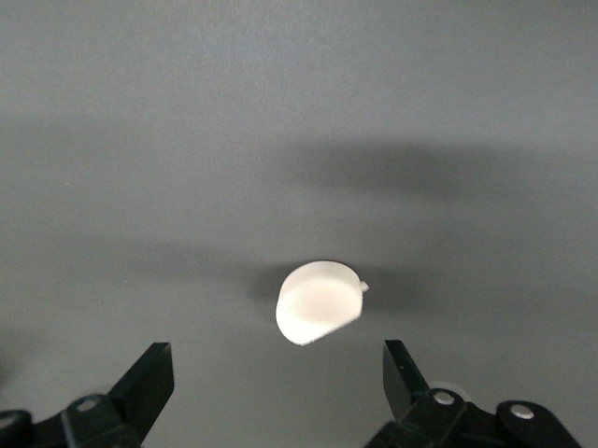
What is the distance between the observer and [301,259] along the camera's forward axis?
270 millimetres

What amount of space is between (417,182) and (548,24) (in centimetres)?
11.2

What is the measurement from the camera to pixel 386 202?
24.8cm

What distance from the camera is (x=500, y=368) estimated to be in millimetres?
287

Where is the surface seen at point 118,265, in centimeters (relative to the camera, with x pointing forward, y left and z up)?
(28.5, 14.5, -3.0)

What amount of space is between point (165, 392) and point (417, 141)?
0.198 metres

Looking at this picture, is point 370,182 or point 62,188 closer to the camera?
point 370,182

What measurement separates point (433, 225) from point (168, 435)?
315 mm

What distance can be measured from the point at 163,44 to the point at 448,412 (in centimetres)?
24.4

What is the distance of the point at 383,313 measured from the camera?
0.916ft

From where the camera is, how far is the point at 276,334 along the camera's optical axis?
0.296 metres

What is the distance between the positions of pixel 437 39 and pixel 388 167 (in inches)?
3.13

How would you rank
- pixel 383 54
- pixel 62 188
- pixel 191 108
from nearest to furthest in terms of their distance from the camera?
pixel 383 54 < pixel 191 108 < pixel 62 188

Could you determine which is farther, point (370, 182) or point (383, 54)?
point (370, 182)

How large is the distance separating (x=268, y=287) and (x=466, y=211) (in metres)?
0.153

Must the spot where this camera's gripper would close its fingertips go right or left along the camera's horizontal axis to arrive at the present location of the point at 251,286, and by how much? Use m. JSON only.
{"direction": "left", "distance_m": 0.029}

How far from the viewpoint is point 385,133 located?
23.2 cm

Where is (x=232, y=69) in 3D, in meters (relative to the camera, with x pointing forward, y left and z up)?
(0.227, 0.044, 0.100)

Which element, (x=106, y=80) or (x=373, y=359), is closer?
(x=106, y=80)

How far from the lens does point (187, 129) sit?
0.242m

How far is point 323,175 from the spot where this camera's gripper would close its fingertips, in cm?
12.9

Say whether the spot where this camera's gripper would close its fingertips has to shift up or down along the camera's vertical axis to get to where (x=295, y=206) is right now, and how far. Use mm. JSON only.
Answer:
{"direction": "up", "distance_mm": 77}

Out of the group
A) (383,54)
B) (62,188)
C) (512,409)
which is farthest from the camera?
(62,188)

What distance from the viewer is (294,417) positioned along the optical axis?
1.068 ft

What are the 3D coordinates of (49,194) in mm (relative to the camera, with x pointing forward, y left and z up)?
(268, 189, 25)

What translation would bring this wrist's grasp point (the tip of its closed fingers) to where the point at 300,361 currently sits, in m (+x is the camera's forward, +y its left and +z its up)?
(0.139, -0.009, -0.050)

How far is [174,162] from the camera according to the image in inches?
9.89
